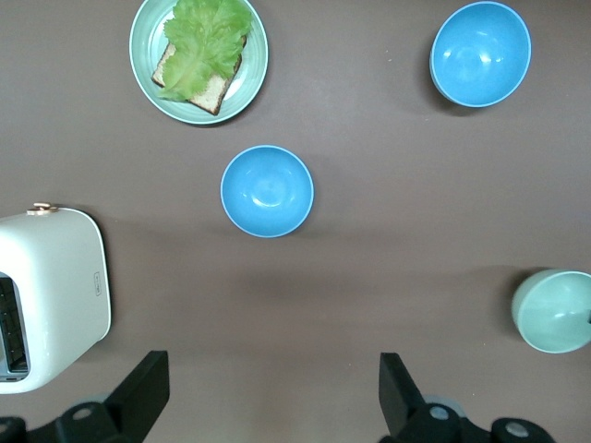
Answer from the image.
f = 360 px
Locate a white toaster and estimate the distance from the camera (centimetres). column 51, row 286, 45.8 cm
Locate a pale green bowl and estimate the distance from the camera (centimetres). column 554, row 312, 58.2 cm
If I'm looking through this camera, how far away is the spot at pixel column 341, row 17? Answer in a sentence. Its depth is about 52.1 cm.
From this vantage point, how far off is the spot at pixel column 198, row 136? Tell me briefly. Approximately 55.6 cm.
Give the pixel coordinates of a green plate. column 147, row 47
